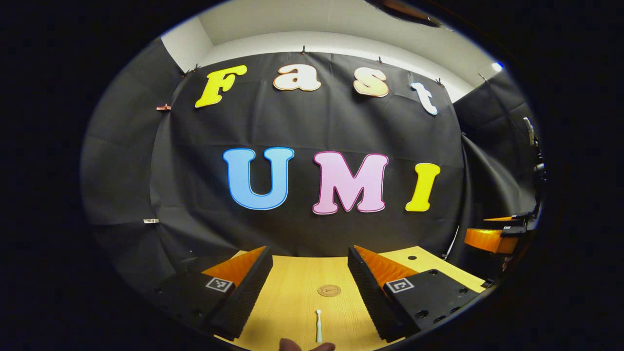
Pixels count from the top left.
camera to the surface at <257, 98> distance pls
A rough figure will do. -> Roughly 660 mm from the viewpoint.
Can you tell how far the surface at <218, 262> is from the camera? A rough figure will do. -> Its depth is about 654 mm.
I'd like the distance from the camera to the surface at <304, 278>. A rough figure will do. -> About 566 mm from the camera.
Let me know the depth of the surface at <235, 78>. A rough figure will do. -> Its depth is about 653 mm.
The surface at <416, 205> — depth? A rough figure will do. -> I'd say 705 mm.
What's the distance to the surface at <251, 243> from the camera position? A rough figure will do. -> It's roughly 736 mm from the lens.
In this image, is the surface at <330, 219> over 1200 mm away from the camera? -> Nope.
